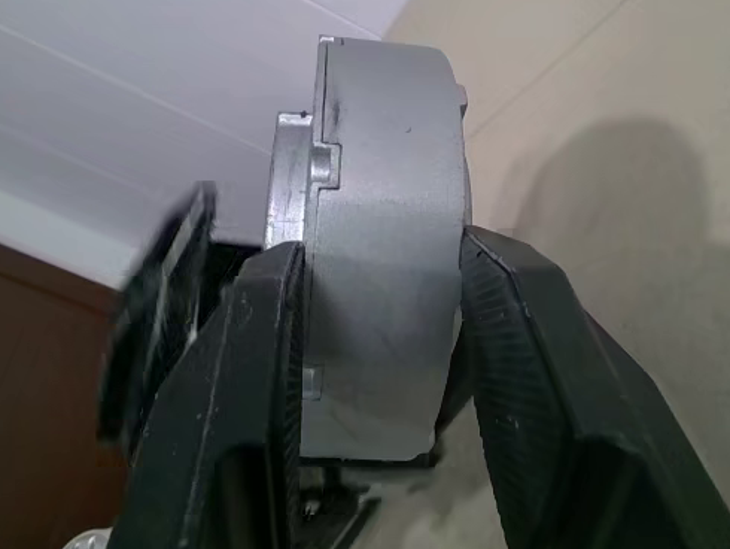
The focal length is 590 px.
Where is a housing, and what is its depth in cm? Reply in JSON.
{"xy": [388, 249], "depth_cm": 9.4}
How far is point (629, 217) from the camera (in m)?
0.198
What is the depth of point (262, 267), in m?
0.083
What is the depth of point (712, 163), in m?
0.173
